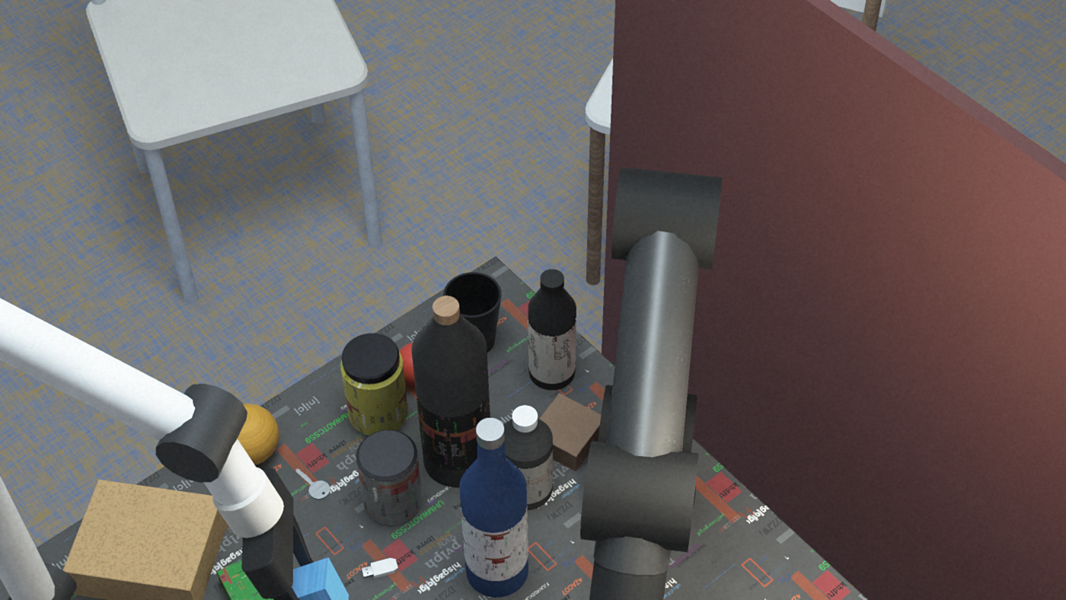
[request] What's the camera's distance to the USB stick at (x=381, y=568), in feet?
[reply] 6.6 ft.
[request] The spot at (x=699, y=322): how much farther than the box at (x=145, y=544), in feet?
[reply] 1.5 ft.
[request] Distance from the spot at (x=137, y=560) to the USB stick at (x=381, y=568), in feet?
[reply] 0.9 ft.
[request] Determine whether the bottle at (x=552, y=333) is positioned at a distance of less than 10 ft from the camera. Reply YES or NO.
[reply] YES.
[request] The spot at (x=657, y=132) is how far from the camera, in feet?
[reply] 7.4 ft.
